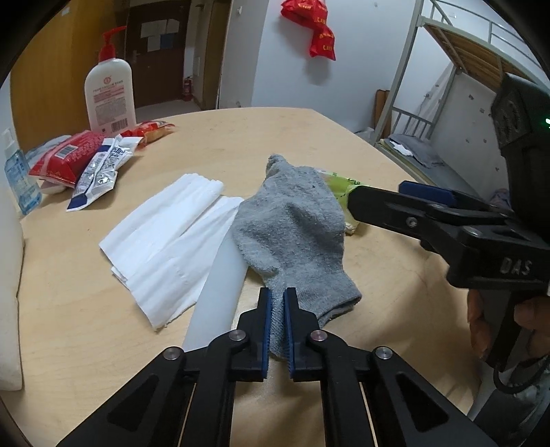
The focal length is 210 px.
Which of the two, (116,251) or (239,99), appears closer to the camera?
(116,251)

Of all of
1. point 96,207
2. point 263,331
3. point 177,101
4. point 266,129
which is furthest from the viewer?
point 177,101

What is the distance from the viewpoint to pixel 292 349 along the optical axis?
0.241ft

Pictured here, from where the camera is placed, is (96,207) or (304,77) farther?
(304,77)

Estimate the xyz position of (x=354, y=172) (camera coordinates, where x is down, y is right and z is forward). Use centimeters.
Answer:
(-9.2, 10.8, 26.7)

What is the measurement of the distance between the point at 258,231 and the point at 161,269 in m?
0.07

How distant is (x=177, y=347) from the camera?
0.07 m

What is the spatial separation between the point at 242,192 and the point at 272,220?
7.7 cm

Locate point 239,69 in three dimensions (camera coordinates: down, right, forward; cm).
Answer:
(-136.1, -29.6, 127.8)

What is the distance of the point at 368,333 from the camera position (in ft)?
0.41

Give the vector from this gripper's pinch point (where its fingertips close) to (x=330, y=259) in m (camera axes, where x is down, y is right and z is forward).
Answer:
(-0.021, 0.037, 0.008)

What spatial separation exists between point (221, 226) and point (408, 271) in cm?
16.9

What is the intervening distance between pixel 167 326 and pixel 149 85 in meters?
4.06

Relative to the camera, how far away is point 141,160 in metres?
0.22

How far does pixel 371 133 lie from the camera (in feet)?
6.10

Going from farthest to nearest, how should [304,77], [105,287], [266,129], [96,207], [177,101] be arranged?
[177,101] → [304,77] → [266,129] → [96,207] → [105,287]

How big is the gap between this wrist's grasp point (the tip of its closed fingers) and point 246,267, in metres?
0.03

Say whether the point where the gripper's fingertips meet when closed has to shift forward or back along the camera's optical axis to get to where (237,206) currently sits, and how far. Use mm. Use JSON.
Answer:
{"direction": "forward", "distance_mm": 39}

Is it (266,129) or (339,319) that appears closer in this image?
(339,319)

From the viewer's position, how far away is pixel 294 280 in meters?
0.13

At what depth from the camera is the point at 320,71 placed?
1.27m

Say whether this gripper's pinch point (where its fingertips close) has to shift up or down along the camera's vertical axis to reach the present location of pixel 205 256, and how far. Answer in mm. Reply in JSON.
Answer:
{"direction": "up", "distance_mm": 24}

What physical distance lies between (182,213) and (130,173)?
0.384ft

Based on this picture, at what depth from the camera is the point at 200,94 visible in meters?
2.38

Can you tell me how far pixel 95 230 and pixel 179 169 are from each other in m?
0.11

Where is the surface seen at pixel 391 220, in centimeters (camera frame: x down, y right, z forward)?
(-0.9, 5.3, 8.7)

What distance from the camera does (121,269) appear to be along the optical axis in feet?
0.39
